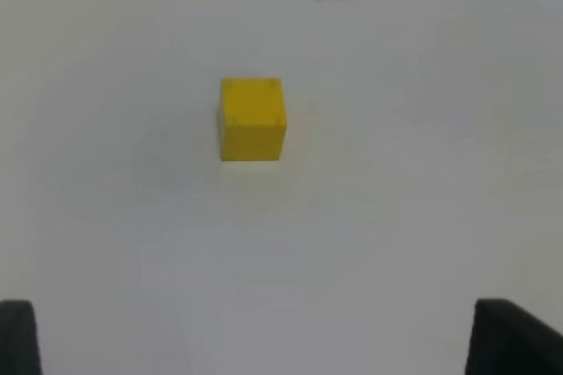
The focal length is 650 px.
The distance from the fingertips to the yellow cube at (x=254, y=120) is 29.3 centimeters.
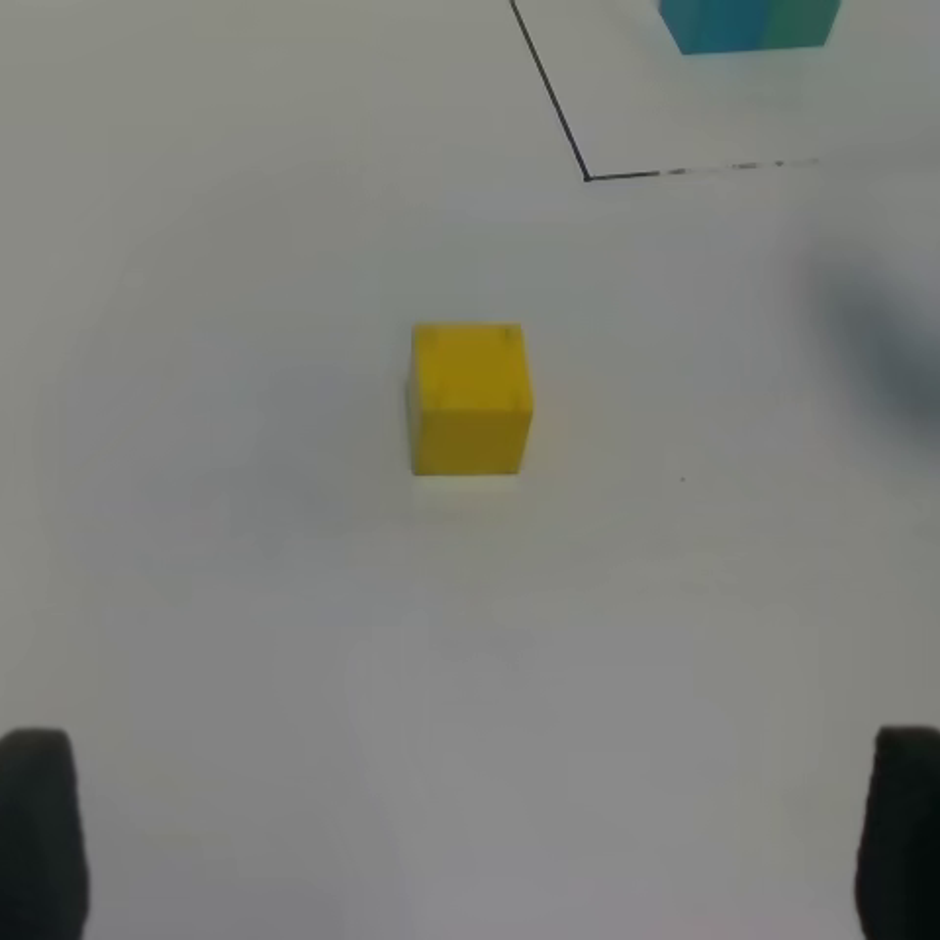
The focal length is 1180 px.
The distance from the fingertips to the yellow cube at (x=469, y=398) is 29.4 centimeters.
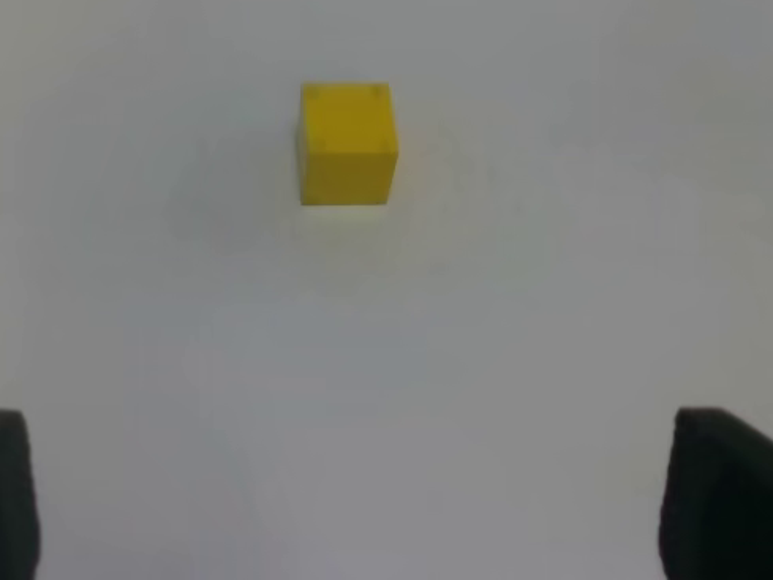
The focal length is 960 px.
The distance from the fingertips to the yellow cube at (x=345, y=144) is 29.3 centimeters.
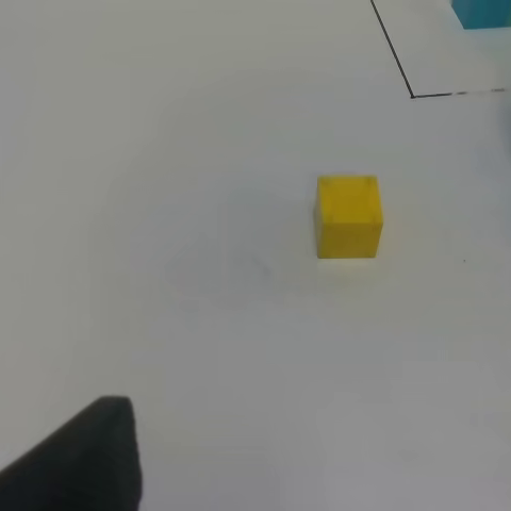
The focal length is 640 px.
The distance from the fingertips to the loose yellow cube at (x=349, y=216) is 29.4 centimeters.
